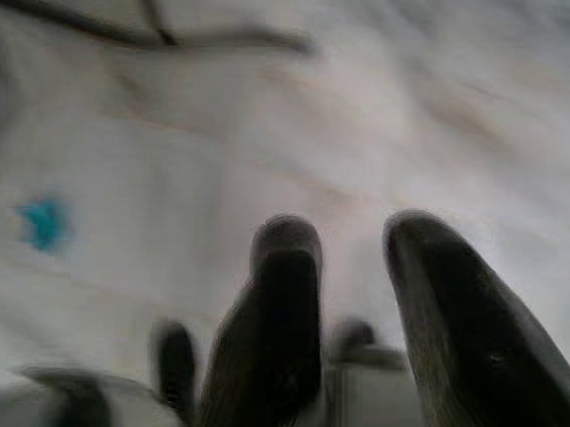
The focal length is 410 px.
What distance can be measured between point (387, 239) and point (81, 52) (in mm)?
918

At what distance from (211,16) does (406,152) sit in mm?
456

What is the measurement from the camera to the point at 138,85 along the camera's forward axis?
2.672 feet

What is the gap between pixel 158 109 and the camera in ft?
2.616

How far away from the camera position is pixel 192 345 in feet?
2.057

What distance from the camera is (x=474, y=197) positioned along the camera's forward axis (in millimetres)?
595

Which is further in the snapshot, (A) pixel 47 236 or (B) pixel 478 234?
(A) pixel 47 236

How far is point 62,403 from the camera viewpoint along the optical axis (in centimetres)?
32.5

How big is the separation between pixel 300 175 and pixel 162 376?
373mm

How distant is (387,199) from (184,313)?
35.7cm

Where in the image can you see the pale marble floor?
(430,93)

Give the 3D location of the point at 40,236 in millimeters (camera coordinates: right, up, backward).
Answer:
(-443, -42, -758)

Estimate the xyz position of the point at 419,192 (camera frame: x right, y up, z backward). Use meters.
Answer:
(0.201, 0.032, -0.605)

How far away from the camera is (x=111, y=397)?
1.268 ft

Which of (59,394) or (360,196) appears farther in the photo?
(360,196)

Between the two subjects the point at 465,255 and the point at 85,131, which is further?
the point at 85,131

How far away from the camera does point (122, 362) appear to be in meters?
0.650

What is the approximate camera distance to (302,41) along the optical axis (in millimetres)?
678
